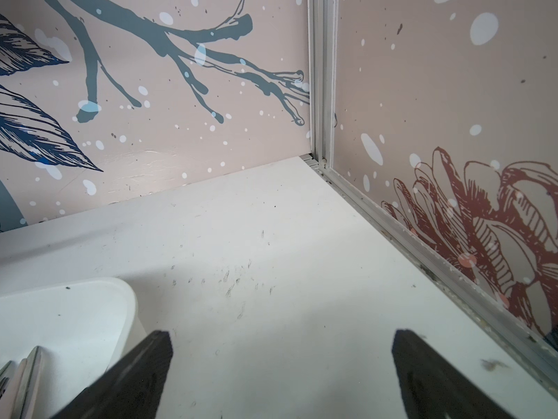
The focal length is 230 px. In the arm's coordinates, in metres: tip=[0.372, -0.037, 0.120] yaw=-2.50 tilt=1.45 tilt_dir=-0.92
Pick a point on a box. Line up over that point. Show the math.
Box: at (52, 308)
Going straight down, the gripper lands: below the picture
Gap right in the picture ≈ -0.214 m
Gap up in the picture ≈ 0.079 m
Picture right, in the arm's axes = (cos(yaw), sin(yaw)) = (cos(-2.50), sin(-2.50)) = (-0.801, -0.598)
Picture up, in the arm's axes = (-sin(yaw), cos(yaw)) = (0.598, -0.801)
Move = gap right · picture right + gap up · picture up = -0.214 · (-0.801, -0.598) + 0.079 · (0.598, -0.801) = (0.219, 0.065) m
New position = tip + move = (0.372, -0.037) + (0.219, 0.065) = (0.591, 0.028) m
Distance to move = √(0.219² + 0.065²) = 0.228 m
Lined up already (within 0.02 m)? 0.228 ≥ 0.02, so no
